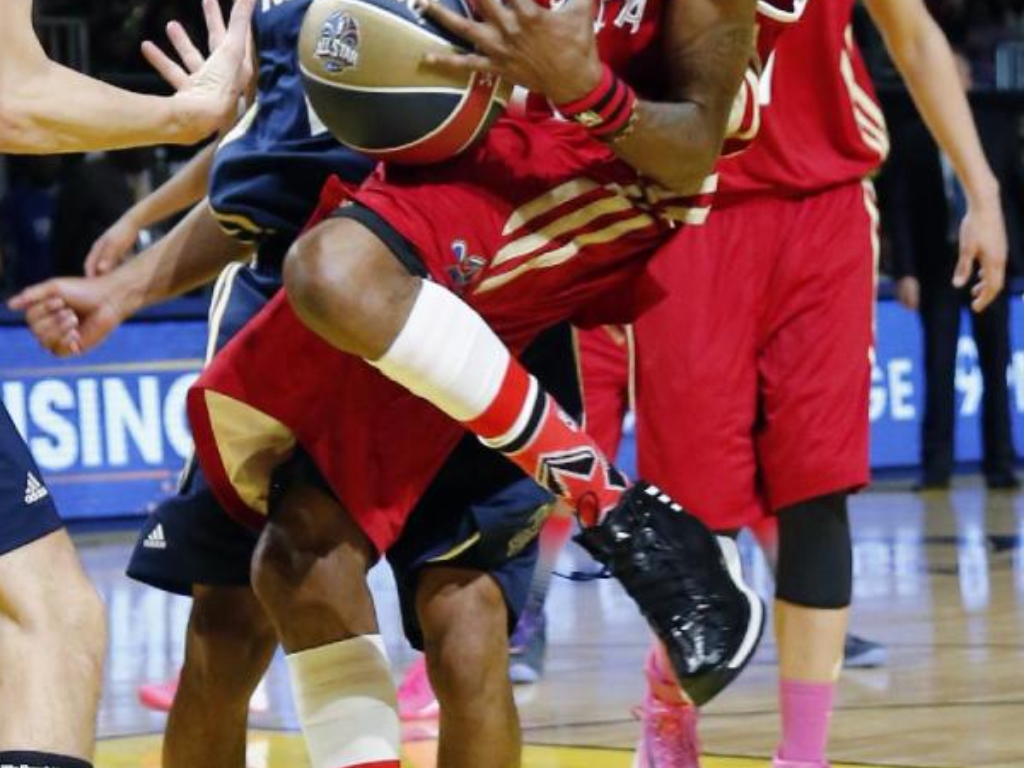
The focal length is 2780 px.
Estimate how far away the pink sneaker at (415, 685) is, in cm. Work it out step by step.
Edge pixels: (419, 656), (425, 720)
True size across the view ≈ 15.8 cm
Apparent size = √((425 - 419)² + (720 - 656)²) = 64 px
Distance = focal length · true size / apparent size = 2780 · 15.8 / 64 = 686.3 cm
